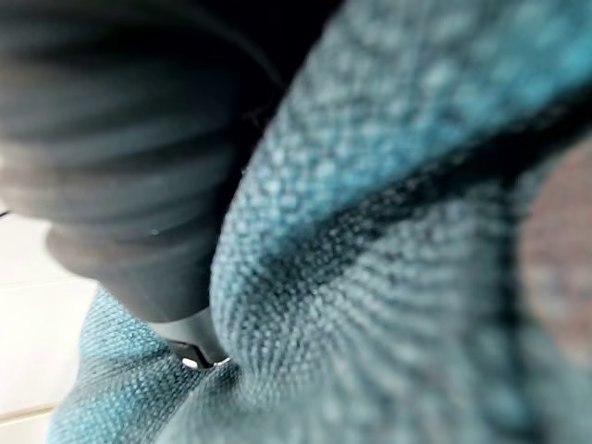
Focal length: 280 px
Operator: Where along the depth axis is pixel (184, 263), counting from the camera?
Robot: Roughly 0.072m.
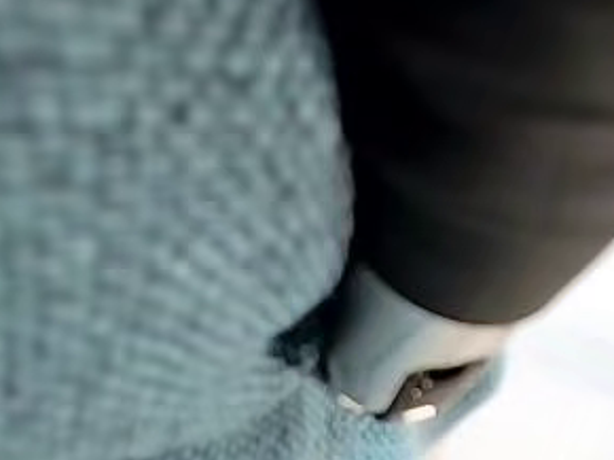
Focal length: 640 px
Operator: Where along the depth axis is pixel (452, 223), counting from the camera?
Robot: Roughly 0.072m.
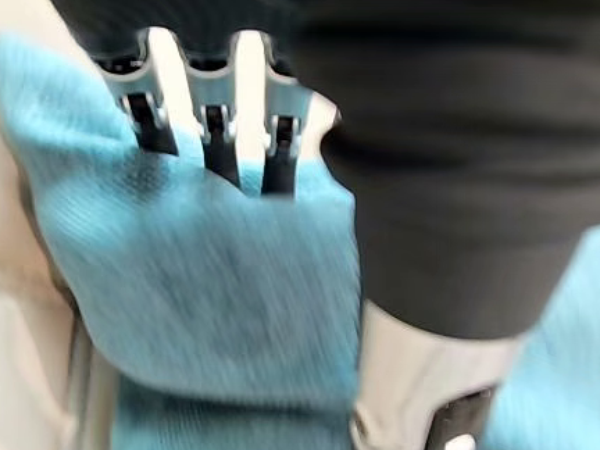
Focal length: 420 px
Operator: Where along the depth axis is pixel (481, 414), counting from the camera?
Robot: Roughly 0.078m.
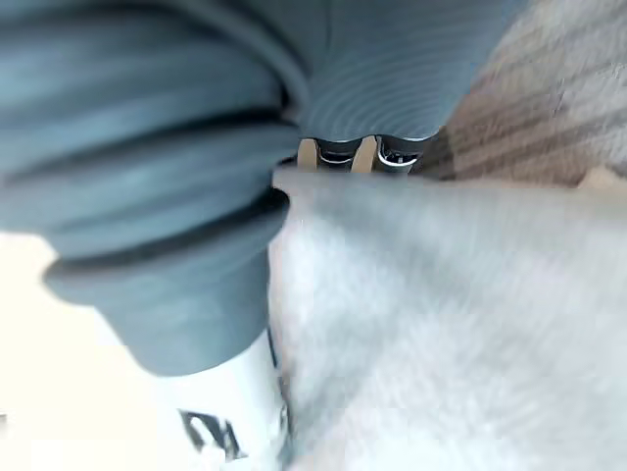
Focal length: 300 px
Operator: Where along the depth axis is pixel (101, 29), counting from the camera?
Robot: Roughly 0.040m.
